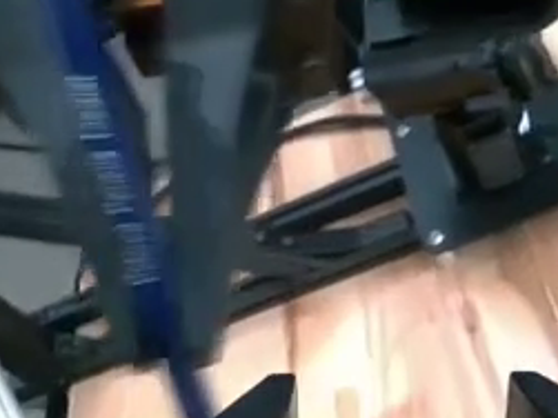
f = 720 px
Prompt: Is the gap between the camera and the spot at pixel 445,383 smaller than 500 mm? Reply YES or NO.
Response: YES

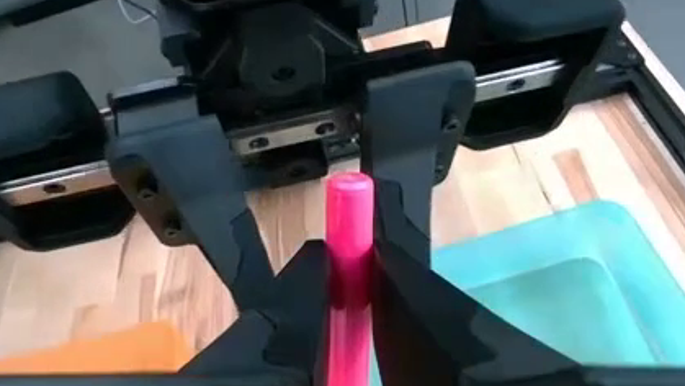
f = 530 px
Prompt: Is the gap between the camera and the spot at pixel 205,94 smaller than 200 mm? Reply YES or NO.
Response: YES

